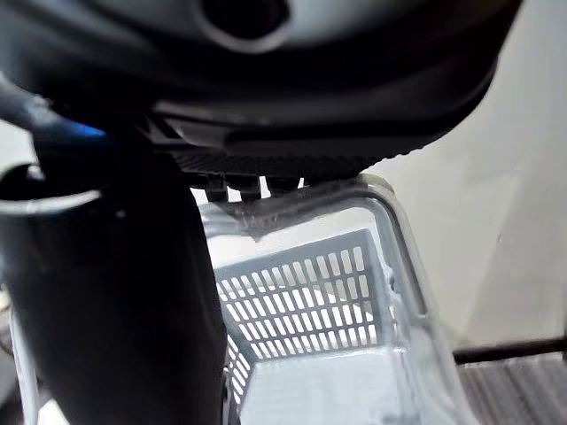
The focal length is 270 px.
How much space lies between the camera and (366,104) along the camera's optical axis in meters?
0.06

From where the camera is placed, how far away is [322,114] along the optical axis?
6.5cm

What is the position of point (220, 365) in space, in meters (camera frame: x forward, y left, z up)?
(0.080, 0.020, -0.045)

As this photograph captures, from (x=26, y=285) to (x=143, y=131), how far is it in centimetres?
4.8

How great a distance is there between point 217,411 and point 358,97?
0.10 m

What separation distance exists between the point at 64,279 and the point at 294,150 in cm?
6.1

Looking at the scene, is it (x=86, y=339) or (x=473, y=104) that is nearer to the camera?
(x=86, y=339)

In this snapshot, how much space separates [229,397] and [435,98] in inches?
4.68

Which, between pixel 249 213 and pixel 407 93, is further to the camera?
pixel 249 213

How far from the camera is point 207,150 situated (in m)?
0.07

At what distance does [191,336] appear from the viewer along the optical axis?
2.41 inches

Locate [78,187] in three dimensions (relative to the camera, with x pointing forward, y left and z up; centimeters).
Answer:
(4.7, 3.7, 0.5)

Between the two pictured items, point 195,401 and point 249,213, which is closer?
point 195,401

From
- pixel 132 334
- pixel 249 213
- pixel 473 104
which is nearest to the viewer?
pixel 132 334

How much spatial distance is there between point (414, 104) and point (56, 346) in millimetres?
104

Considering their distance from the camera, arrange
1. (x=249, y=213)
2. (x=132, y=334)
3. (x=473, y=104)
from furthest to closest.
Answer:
(x=249, y=213)
(x=473, y=104)
(x=132, y=334)

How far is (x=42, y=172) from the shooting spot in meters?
0.06

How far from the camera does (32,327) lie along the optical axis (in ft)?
0.22

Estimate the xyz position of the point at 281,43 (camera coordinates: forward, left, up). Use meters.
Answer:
(0.053, 0.001, 0.034)

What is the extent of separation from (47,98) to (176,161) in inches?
1.02

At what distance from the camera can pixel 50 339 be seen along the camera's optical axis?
2.62 inches

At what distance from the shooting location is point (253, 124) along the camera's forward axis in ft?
0.21

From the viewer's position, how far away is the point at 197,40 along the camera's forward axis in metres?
0.05
